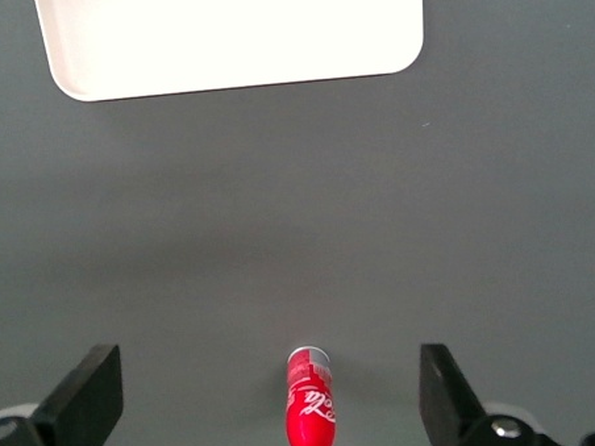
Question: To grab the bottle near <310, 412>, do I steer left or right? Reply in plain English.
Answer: To reach the bottle near <310, 412>, the hand has to go right.

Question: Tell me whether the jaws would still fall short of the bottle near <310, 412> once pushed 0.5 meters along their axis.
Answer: no

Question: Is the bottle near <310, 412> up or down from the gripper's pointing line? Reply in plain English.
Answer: To aim directly at the bottle near <310, 412>, the end effector must shift, in its own frame, down.

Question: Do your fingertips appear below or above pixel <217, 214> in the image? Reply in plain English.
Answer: In the image, the fingertips are below pixel <217, 214>.

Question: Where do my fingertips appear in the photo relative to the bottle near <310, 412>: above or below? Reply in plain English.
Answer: In the photo, the fingertips are above the bottle near <310, 412>.

